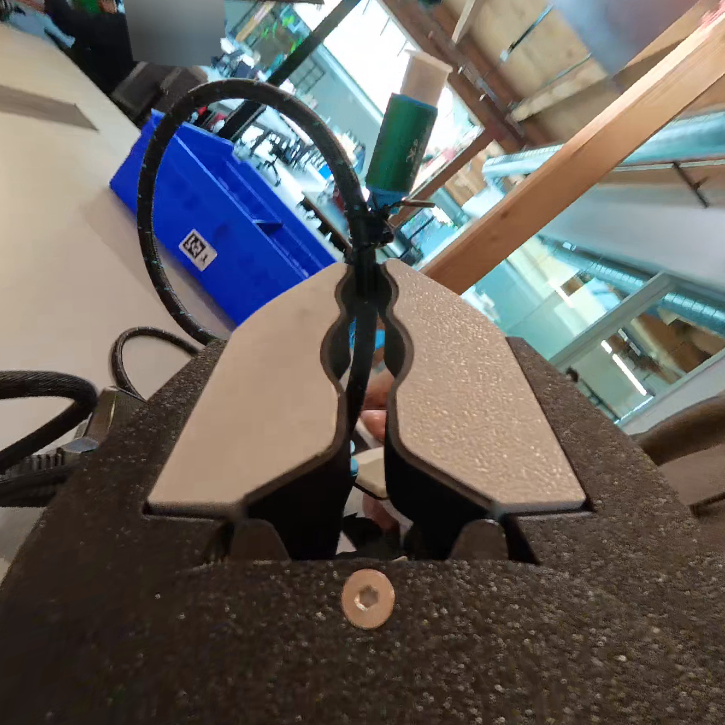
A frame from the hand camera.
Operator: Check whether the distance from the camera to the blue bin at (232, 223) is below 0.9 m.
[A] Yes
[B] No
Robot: [A] Yes
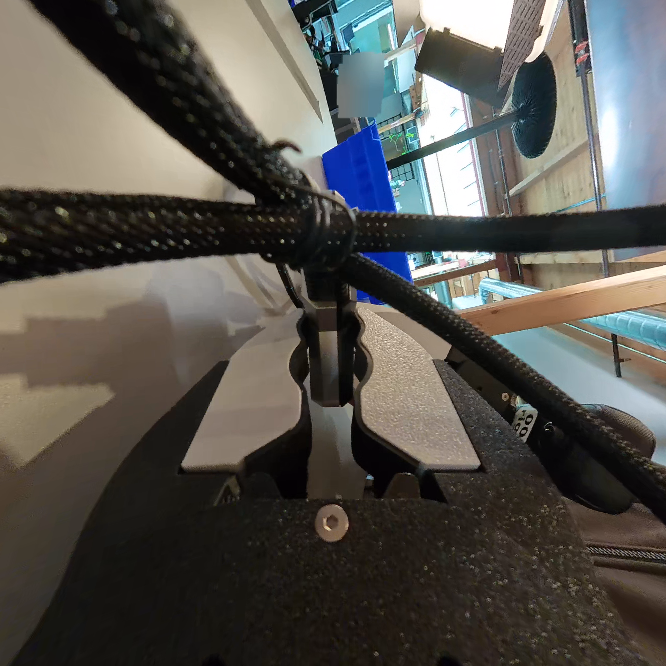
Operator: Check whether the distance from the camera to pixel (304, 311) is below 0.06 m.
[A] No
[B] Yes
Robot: [A] No
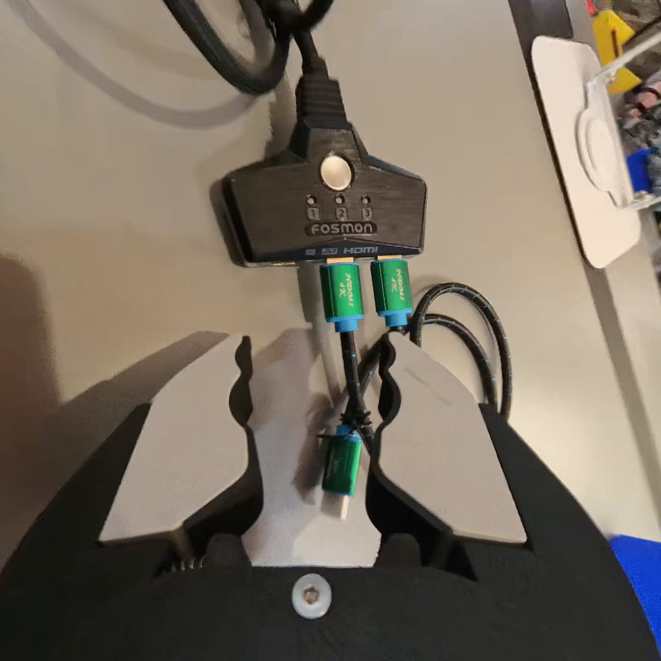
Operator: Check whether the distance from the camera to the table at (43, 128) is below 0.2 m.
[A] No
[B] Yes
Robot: [B] Yes
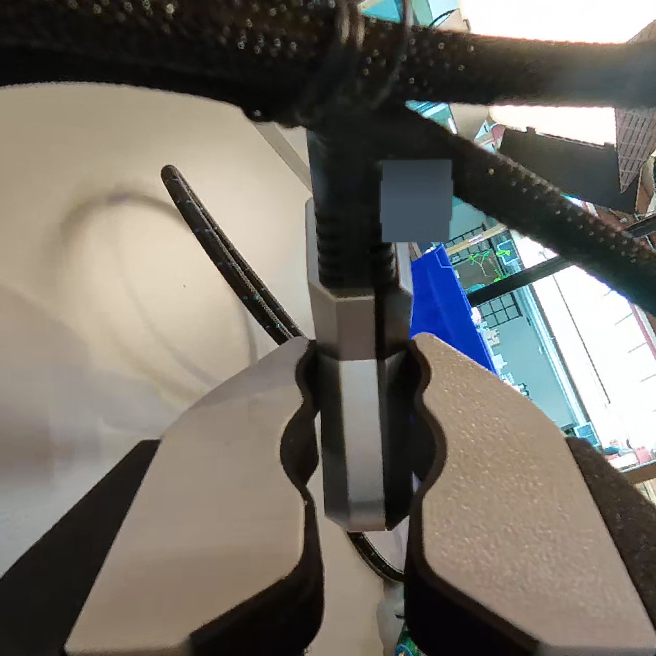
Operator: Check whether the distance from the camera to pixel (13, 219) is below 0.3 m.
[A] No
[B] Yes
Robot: [B] Yes
